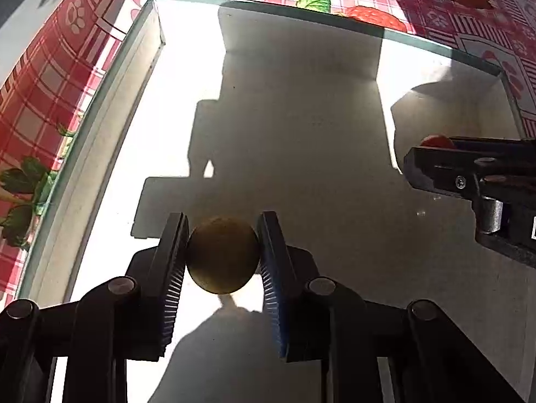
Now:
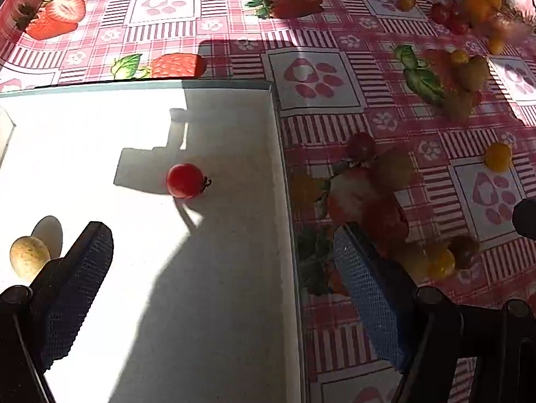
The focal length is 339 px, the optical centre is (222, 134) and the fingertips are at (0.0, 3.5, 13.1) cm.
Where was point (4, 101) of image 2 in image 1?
[164, 4]
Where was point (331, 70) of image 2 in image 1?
[513, 72]
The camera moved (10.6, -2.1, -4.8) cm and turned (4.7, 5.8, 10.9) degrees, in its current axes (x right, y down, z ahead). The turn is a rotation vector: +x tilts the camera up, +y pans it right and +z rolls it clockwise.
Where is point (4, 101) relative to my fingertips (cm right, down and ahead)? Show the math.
In image 1: (164, 4)
Lens distortion: too large to triangulate
Depth by eye ≈ 21.6 cm
Right of the camera ≈ -16.4 cm
Down from the camera ≈ -2.5 cm
From the fingertips = (right, down, depth) - fingertips = (-16.4, -2.5, 21.6) - (0.0, 3.5, 13.1) = (-16.4, -6.0, 8.5) cm
Between the fingers? no
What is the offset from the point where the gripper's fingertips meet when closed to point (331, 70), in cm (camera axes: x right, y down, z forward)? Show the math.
In image 1: (513, 72)
Lens distortion: too large to triangulate
Depth by eye ≈ 26.2 cm
Right of the camera ≈ 8.9 cm
Down from the camera ≈ -5.2 cm
From the fingertips = (right, down, depth) - fingertips = (8.9, -5.2, 26.2) - (0.0, 3.5, 13.1) = (8.9, -8.7, 13.1) cm
Between the fingers? no
